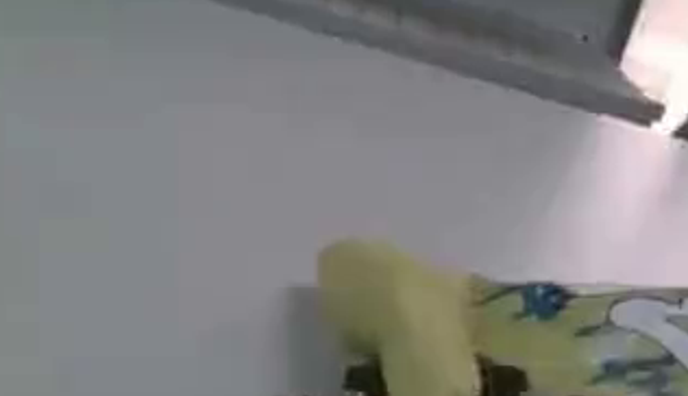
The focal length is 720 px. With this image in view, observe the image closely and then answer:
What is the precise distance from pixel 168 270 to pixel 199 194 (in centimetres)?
6.2

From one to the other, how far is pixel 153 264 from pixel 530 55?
0.970 m

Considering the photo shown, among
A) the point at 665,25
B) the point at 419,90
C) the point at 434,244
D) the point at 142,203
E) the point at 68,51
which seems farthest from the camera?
the point at 665,25

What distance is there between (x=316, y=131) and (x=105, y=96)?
112 mm

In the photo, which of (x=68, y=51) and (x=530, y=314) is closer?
(x=530, y=314)

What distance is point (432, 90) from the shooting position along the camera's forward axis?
556 millimetres

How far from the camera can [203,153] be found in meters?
0.345

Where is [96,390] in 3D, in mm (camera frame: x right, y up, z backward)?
(-65, -51, -192)

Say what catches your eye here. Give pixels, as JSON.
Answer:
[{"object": "T-shirt", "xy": [410, 344]}]

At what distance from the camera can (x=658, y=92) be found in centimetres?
144.1

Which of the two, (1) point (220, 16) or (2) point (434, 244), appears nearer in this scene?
(2) point (434, 244)

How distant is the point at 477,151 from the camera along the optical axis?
45.4 centimetres

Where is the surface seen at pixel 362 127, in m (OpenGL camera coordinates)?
(0.012, 0.043, -0.436)

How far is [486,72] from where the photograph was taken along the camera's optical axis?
104.4 cm

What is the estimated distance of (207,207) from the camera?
29.8 cm

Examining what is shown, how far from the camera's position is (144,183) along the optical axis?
30.4 cm

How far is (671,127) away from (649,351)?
1314 mm

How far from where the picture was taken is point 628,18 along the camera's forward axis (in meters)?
1.344
